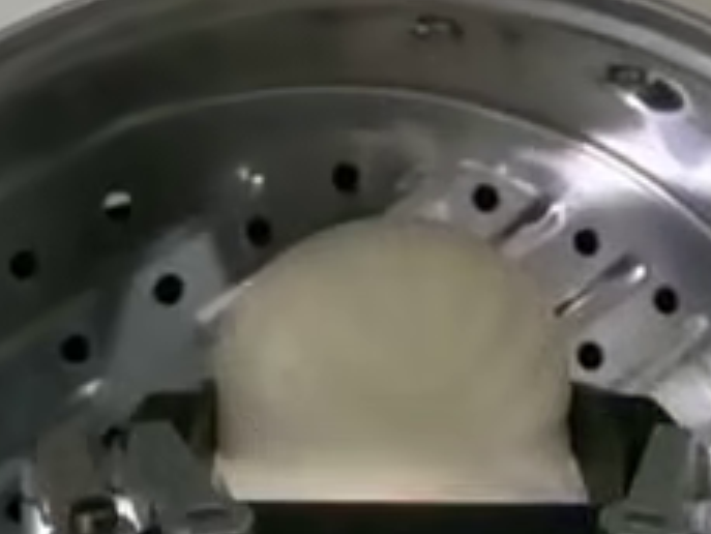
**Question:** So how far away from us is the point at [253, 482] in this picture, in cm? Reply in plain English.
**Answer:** The z-distance from the camera to the point at [253, 482] is 23 centimeters.

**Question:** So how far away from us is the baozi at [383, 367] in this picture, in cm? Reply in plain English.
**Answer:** The z-distance from the camera to the baozi at [383, 367] is 23 centimeters.

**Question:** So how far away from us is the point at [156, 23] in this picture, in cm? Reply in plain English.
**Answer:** The z-distance from the camera to the point at [156, 23] is 17 centimeters.

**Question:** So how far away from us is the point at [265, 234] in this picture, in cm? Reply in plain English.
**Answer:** The z-distance from the camera to the point at [265, 234] is 25 centimeters.

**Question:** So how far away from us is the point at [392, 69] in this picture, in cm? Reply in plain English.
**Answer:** The z-distance from the camera to the point at [392, 69] is 23 centimeters.

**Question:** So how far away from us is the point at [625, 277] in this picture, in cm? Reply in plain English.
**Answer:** The z-distance from the camera to the point at [625, 277] is 25 centimeters.

